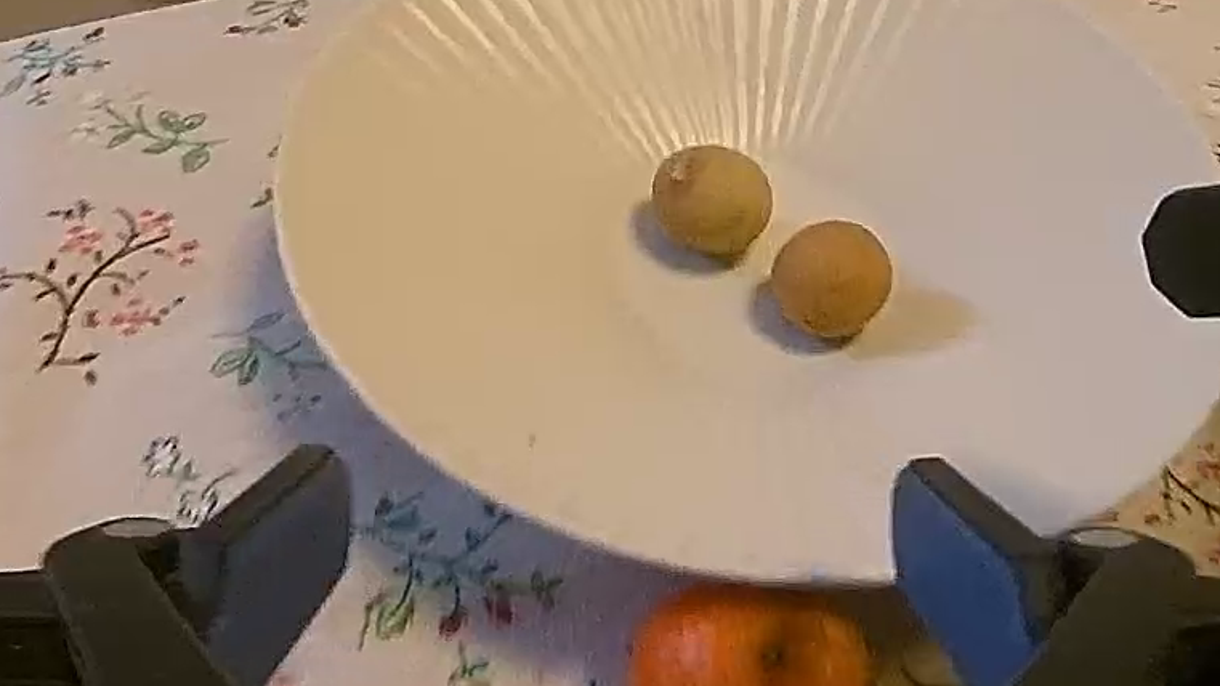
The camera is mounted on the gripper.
is the brown round fruit at (715, 199) more than 7 cm across
Nope.
The white ribbed plate at (475, 141) is the destination. Which way should the brown round fruit at (715, 199) be pushed: left or right?
Left.
